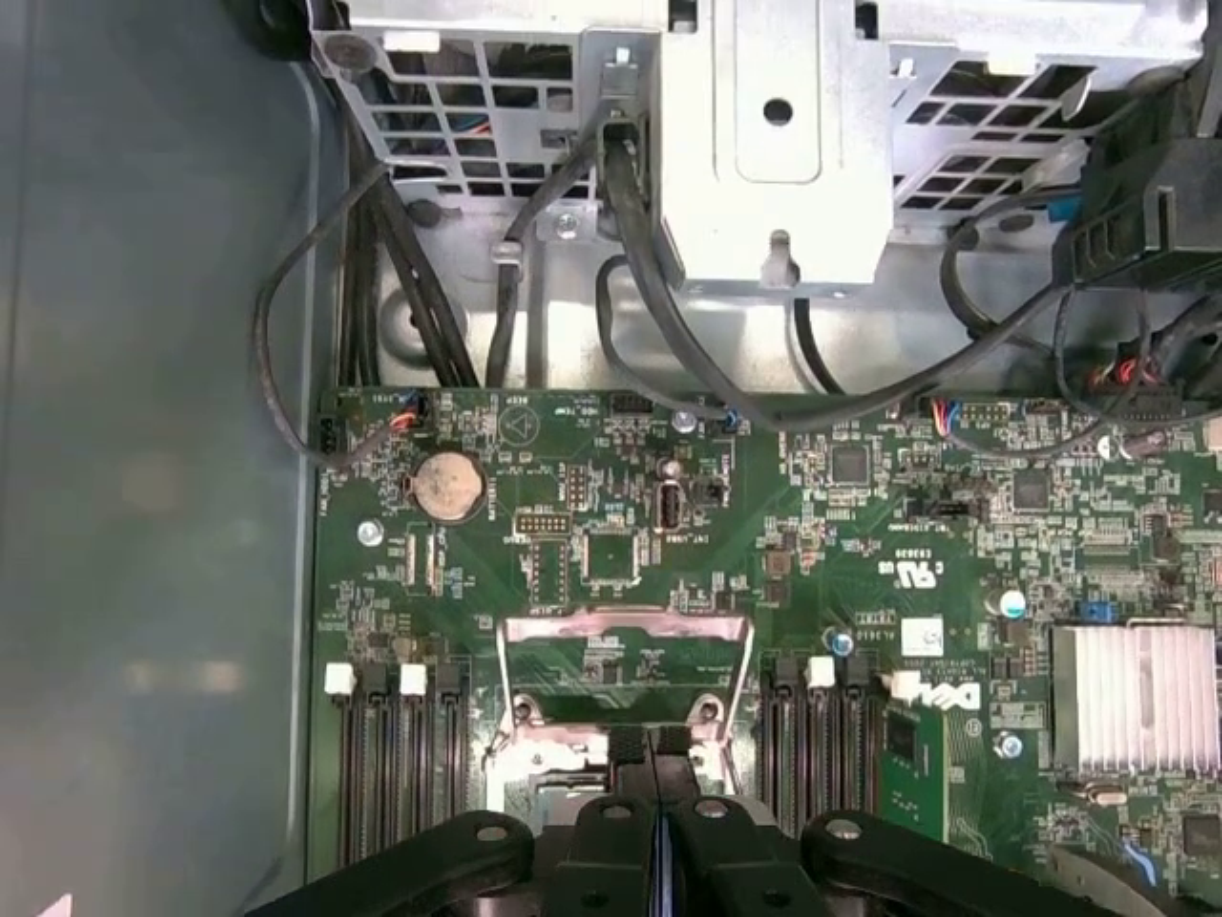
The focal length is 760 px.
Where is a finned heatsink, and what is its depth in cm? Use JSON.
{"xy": [1135, 688], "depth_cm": 22.4}
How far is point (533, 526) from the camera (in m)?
0.229
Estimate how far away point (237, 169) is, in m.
0.178
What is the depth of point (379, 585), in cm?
22.6
